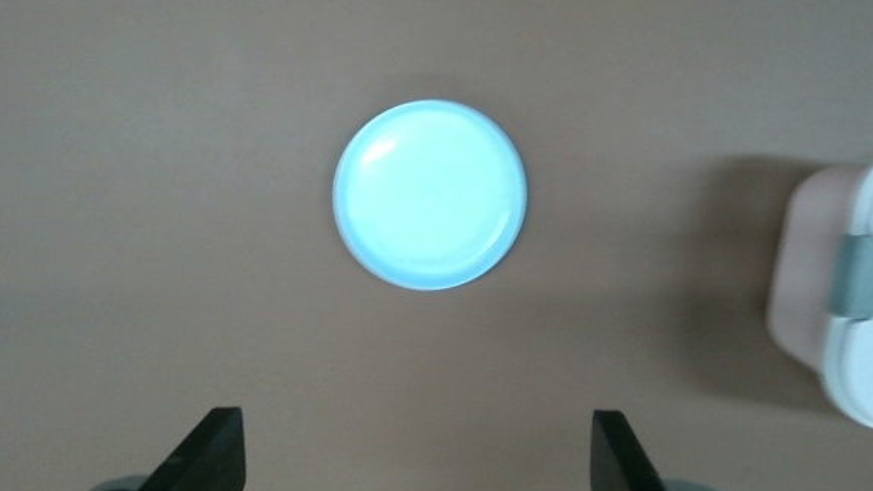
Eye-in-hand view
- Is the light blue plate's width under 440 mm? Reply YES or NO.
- YES.
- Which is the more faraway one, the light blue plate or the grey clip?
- The light blue plate.
